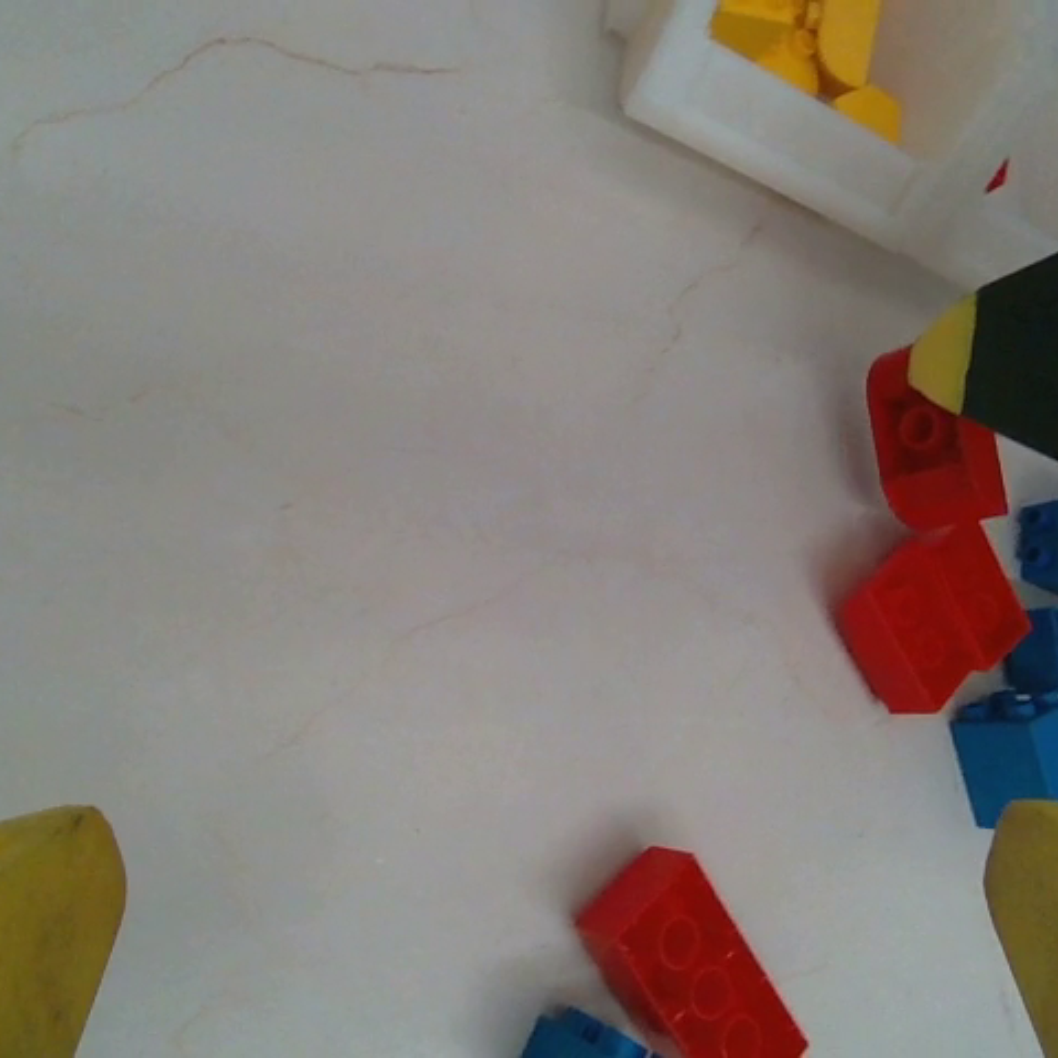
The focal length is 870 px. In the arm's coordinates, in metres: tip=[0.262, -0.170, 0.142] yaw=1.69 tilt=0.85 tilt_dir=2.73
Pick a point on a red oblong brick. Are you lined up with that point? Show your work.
Red oblong brick: at (691, 959)
Going straight down, the gripper lands at: (279, 802)
Error right in the picture ≈ 0.100 m
Error up in the picture ≈ -0.040 m
Picture right, in the arm's axes = (cos(yaw), sin(yaw)) = (cos(1.69), sin(1.69)) = (-0.119, 0.993)
Picture up, in the arm's axes = (-sin(yaw), cos(yaw)) = (-0.993, -0.119)
Move = error right * picture right + error up * picture up = 0.100 * (-0.119, 0.993) + (-0.040) * (-0.993, -0.119) = (0.028, 0.104) m
Goal = tip + move = (0.262, -0.170) + (0.028, 0.104) = (0.290, -0.066) m
Length of the move = sqrt(0.028^2 + 0.104^2) = 0.108 m
Lined up (within 0.02 m)? 0.108 >= 0.02, so no
